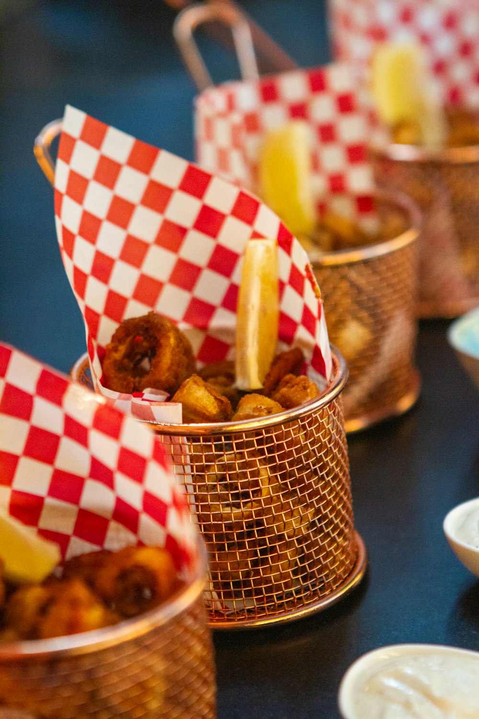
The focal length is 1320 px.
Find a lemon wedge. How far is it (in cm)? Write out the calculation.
Position in the image: (256, 314)
Opposite edges: (250, 389), (263, 239)
Size in pixels = sqrt((263 - 250)^2 + (389 - 239)^2) = 151 px
Actual size ≈ 6.2 cm
Distance from the camera = focal length * actual size / size in pixels = 1320 * 6.2 / 151 = 54.2 cm
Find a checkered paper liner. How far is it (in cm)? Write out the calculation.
Position in the image: (169, 250)
Opposite edges: (57, 162), (328, 377)
Size in pixels = sqrt((328 - 57)^2 + (377 - 162)^2) = 346 px
Actual size ≈ 14.6 cm
Distance from the camera = focal length * actual size / size in pixels = 1320 * 14.6 / 346 = 55.7 cm
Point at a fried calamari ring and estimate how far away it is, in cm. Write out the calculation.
Position in the image: (147, 356)
Opposite edges: (103, 366), (191, 346)
Size in pixels = sqrt((191 - 103)^2 + (366 - 346)^2) = 90 px
Actual size ≈ 3.7 cm
Distance from the camera = focal length * actual size / size in pixels = 1320 * 3.7 / 90 = 54.3 cm
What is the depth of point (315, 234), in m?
0.715
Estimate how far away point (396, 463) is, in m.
0.643
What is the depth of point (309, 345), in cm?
55.4
